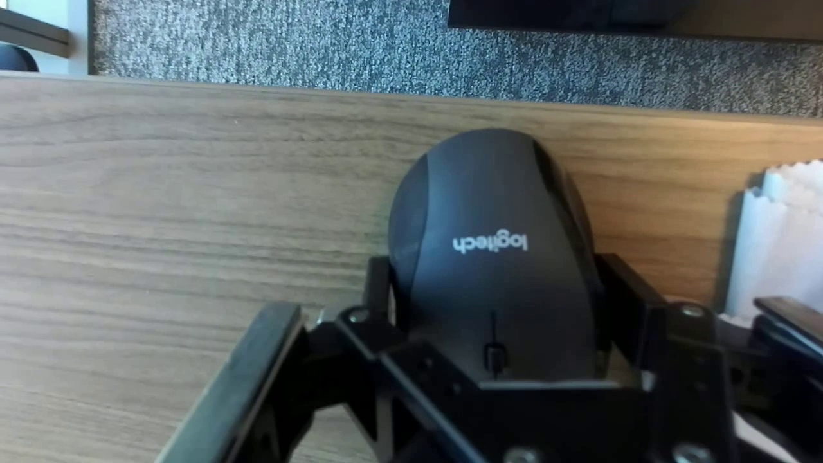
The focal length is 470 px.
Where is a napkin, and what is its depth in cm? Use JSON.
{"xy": [778, 248], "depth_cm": 14.4}
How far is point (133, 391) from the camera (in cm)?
21.1
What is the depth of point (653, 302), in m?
0.129
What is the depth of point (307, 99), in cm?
18.0
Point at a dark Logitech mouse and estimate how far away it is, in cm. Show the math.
Position in the image: (498, 291)
Edge pixels: (391, 263), (592, 250)
Size in the image = sqrt((592 - 391)^2 + (263 - 250)^2) = 201 px
Real size: about 6.0 cm
Depth = focal length * real size / size in the image = 470 * 6.0 / 201 = 14.0 cm
